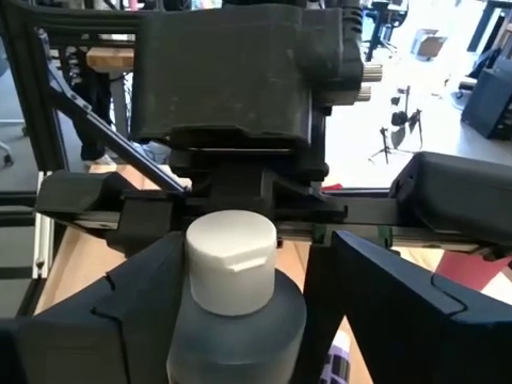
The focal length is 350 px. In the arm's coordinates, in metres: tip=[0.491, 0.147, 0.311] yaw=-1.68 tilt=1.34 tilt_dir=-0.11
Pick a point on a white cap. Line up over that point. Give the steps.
White cap: at (230, 235)
Spot straight below the gripper: (266, 248)
Offset right in the picture ≈ -0.011 m
Offset up in the picture ≈ -0.008 m (as if seen from straight overhead; perspective puts the point's pixel above the landing spot)
Picture right, in the arm's axes = (cos(yaw), sin(yaw)) = (cos(-1.68), sin(-1.68)) = (-0.109, -0.994)
Picture up, in the arm's axes = (-sin(yaw), cos(yaw)) = (0.994, -0.109)
Move = offset right × picture right + offset up × picture up = -0.011 × (-0.109, -0.994) + (-0.008) × (0.994, -0.109) = (-0.007, 0.012) m
Target = tip + move = (0.491, 0.147) + (-0.007, 0.012) = (0.484, 0.159) m
Length of the move = √((-0.007)² + 0.012²) = 0.014 m
Lined up before the move (within 0.02 m)? 0.014 < 0.02, so yes
